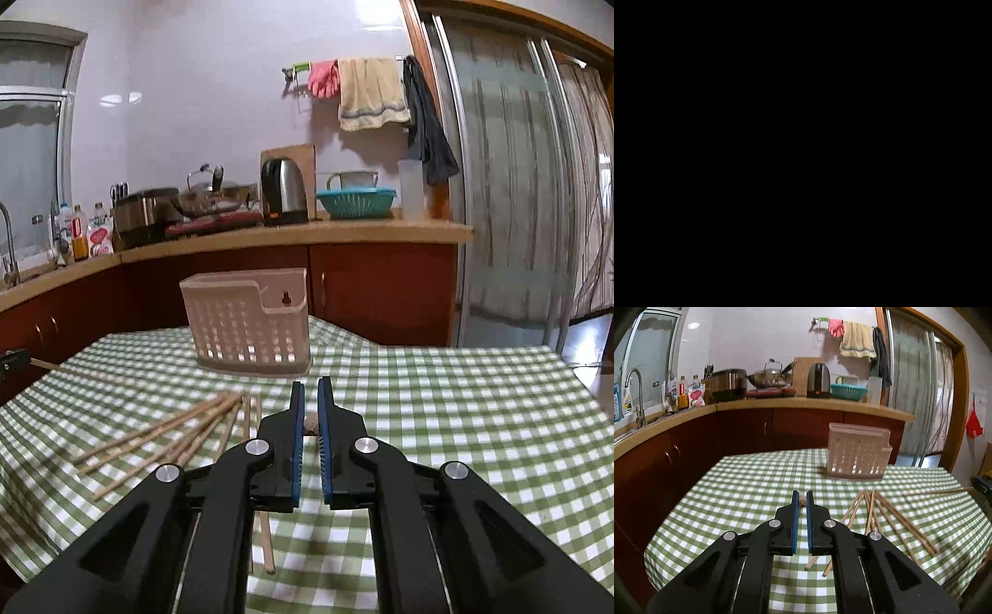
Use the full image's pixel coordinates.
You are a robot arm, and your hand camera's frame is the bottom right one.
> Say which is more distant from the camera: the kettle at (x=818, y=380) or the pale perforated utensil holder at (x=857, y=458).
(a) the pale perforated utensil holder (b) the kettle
b
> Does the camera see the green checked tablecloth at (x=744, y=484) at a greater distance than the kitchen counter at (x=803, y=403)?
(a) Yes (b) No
b
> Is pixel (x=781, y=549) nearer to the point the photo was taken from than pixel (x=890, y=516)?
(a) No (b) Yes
b
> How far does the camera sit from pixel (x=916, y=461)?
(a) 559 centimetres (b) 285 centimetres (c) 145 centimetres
c
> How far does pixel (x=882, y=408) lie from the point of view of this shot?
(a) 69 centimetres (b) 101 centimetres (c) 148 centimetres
a
